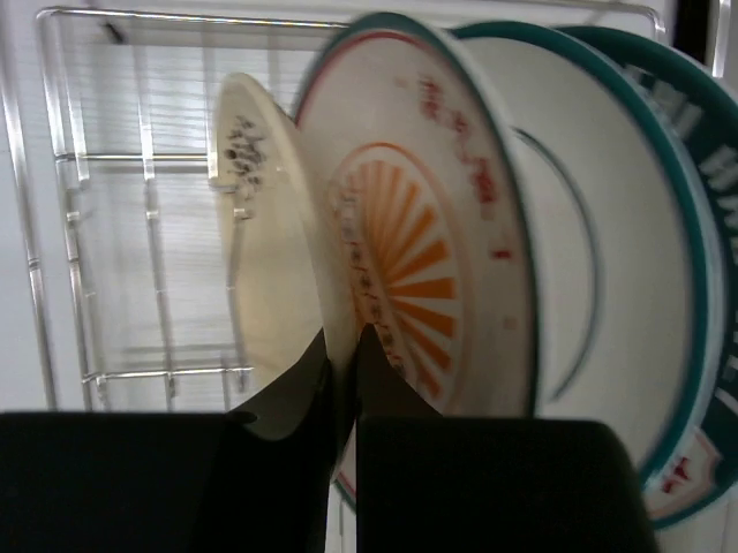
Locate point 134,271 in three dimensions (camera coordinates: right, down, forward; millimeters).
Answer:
(-129, -7, 246)

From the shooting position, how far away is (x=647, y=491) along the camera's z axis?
11.6 cm

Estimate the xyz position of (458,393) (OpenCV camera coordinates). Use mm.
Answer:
(26, 32, 133)

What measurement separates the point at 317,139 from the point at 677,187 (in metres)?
0.127

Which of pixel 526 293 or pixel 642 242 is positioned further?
pixel 642 242

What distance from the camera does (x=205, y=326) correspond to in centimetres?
25.7

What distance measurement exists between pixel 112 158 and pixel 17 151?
0.150 ft

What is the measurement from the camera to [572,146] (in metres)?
0.128

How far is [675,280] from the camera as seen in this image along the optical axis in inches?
4.28

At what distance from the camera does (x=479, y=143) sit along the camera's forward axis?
0.338 feet

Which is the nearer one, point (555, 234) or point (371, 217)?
point (555, 234)

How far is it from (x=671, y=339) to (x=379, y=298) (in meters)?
0.092

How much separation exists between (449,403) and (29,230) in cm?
23.5

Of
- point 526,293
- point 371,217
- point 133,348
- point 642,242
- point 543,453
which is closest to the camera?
point 543,453

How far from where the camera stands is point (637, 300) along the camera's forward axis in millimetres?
119

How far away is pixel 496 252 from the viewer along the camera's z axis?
0.347ft

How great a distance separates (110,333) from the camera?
0.251 metres

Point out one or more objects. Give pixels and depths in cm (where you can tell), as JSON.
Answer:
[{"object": "teal-rimmed plate", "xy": [623, 265], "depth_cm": 12.2}, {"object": "cream plate", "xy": [260, 254]}, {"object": "rack", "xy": [35, 288], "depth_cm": 24.1}]
